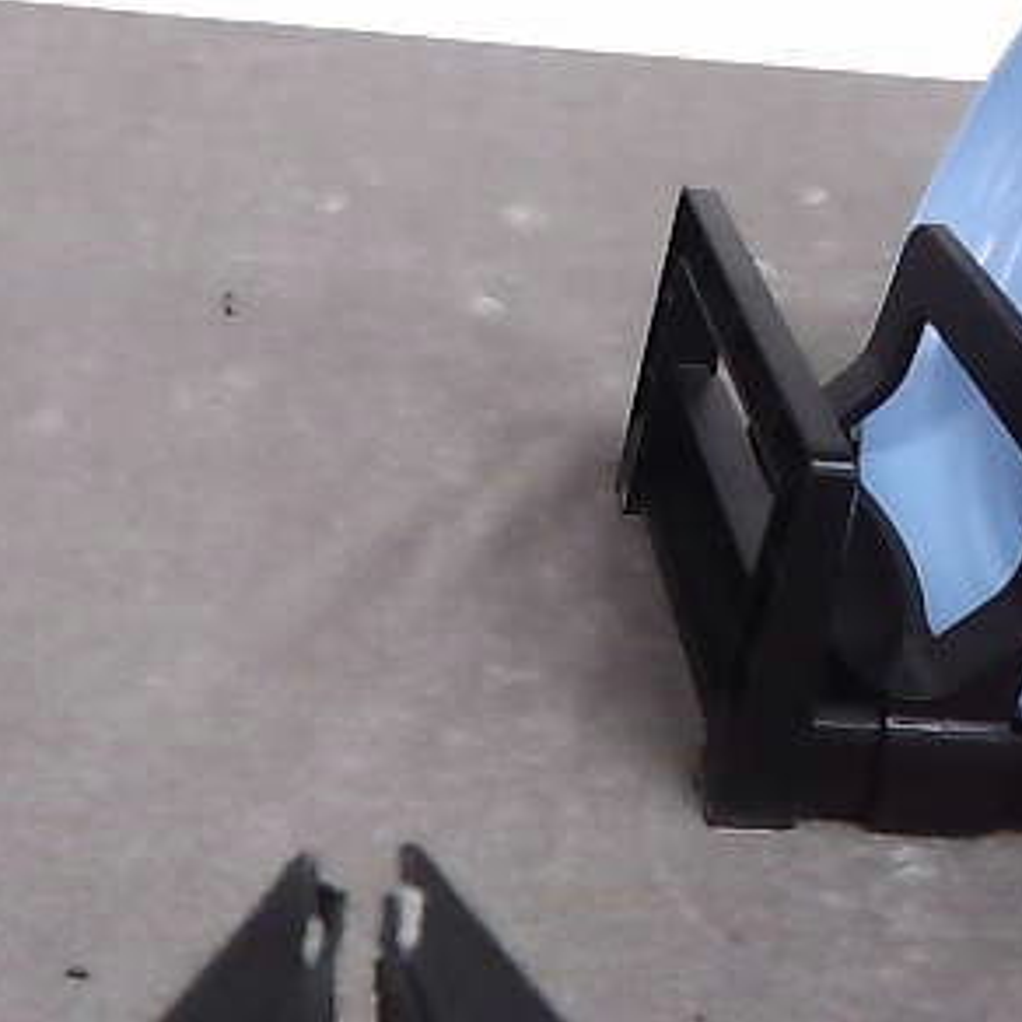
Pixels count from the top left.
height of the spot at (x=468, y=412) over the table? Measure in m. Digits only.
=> 0.000
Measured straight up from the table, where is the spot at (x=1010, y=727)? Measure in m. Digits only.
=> 0.026
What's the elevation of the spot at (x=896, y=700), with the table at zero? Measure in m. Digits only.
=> 0.027
